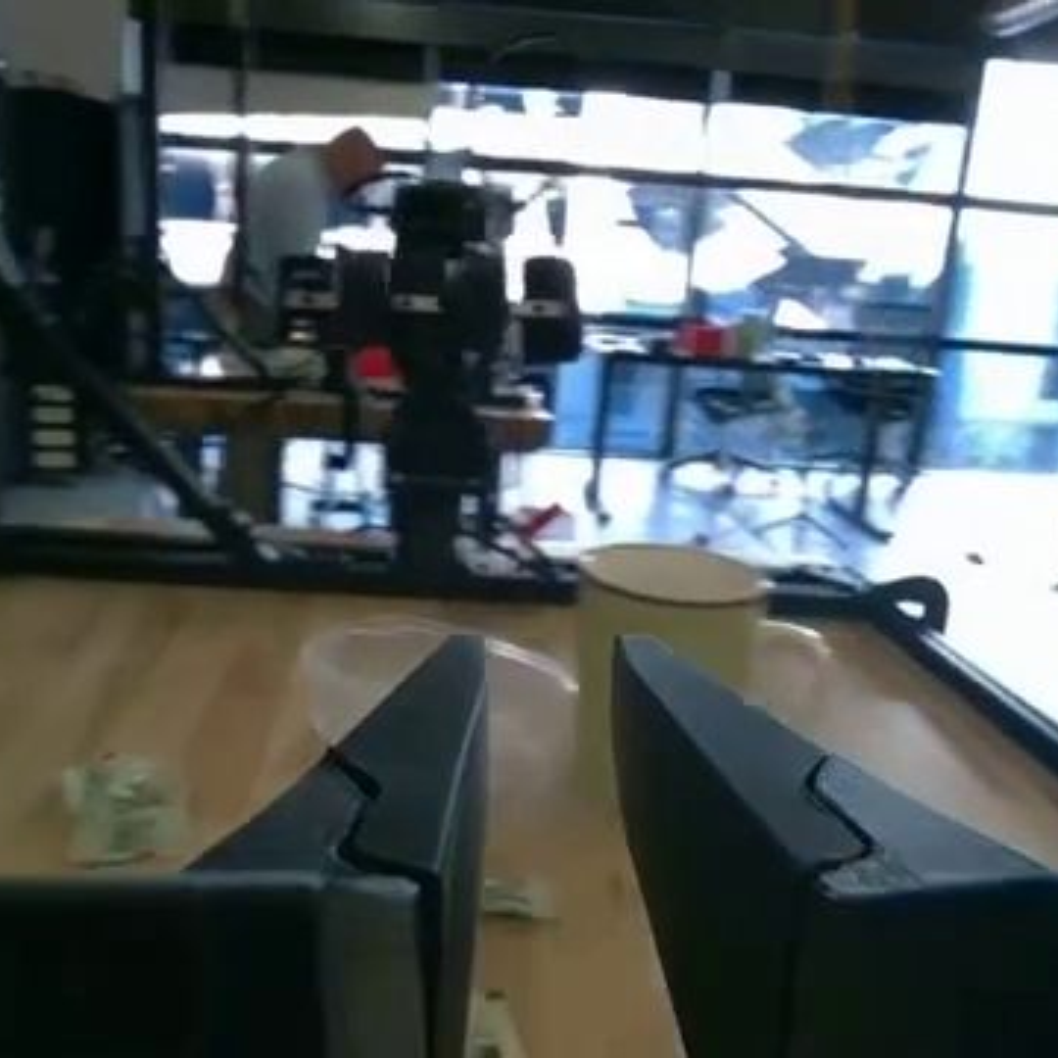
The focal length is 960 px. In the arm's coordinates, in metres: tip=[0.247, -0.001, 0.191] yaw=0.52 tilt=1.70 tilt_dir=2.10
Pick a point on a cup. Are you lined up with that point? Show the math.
Cup: at (677, 592)
Spot straight below the gripper: below the image
Offset right in the image ≈ 0.085 m
Offset up in the image ≈ 0.331 m
Image right, in the arm's axes = (cos(yaw), sin(yaw)) = (cos(0.52), sin(0.52)) = (0.868, 0.497)
Image up, in the arm's axes = (-sin(yaw), cos(yaw)) = (-0.497, 0.868)
Move = offset right × image right + offset up × image up = 0.085 × (0.868, 0.497) + 0.331 × (-0.497, 0.868) = (-0.091, 0.330) m
Target = tip + move = (0.247, -0.001) + (-0.091, 0.330) = (0.156, 0.329) m
Distance to move = √((-0.091)² + 0.330²) = 0.342 m
Lined up (within 0.02 m)? 0.342 ≥ 0.02, so no
